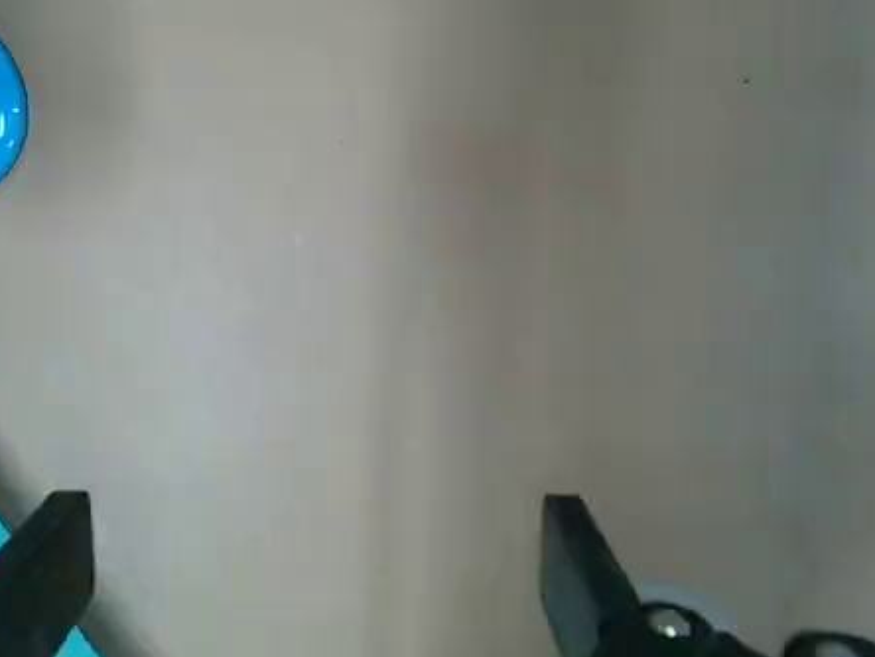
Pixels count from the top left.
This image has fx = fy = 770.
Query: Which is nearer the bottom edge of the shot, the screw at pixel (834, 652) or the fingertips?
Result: The screw at pixel (834, 652).
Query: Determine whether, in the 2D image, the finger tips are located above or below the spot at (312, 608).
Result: Above.
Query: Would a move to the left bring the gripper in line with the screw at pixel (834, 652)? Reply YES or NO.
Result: NO.
